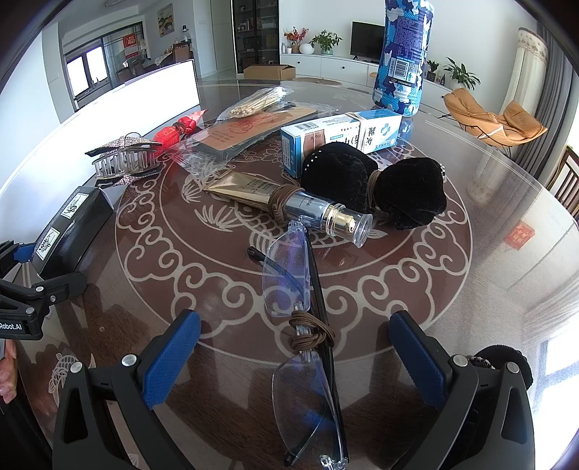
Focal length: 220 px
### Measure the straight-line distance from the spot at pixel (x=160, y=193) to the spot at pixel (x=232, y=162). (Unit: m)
0.077 metres

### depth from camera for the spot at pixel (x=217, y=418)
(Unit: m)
0.081 metres

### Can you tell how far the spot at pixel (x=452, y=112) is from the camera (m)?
1.126 metres

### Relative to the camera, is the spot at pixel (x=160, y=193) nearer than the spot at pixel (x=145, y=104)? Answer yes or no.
yes

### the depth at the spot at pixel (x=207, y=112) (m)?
0.311 metres

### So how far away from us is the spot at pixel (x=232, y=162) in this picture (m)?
0.203 metres

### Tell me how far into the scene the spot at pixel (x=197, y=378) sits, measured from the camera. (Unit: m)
0.093 metres

